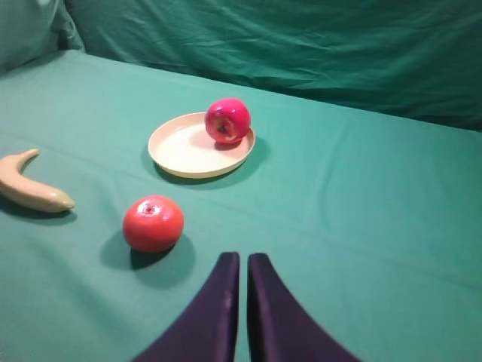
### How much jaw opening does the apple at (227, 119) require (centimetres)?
7.7 cm

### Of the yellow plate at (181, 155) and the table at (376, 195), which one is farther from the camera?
the yellow plate

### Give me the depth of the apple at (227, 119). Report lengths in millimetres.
622 mm

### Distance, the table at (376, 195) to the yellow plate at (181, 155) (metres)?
0.324 m

